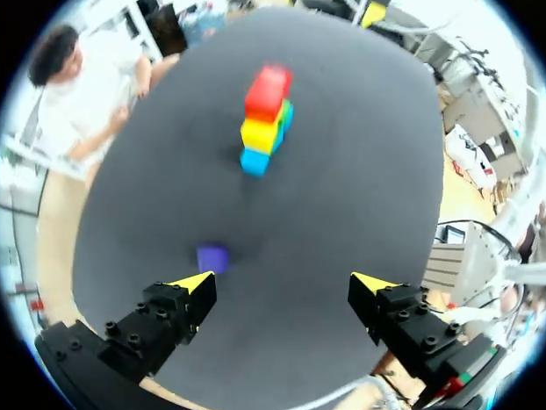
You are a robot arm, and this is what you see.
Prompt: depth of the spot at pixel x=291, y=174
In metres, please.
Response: ~0.259 metres

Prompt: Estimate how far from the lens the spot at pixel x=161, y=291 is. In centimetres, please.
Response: ~6.4 centimetres

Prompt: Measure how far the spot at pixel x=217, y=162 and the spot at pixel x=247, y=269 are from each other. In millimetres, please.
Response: ~158 millimetres

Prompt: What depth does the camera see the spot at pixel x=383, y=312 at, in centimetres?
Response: ~5.9 centimetres

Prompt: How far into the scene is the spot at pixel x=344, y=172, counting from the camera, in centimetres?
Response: ~26.1 centimetres

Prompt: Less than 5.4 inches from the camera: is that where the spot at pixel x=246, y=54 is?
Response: no

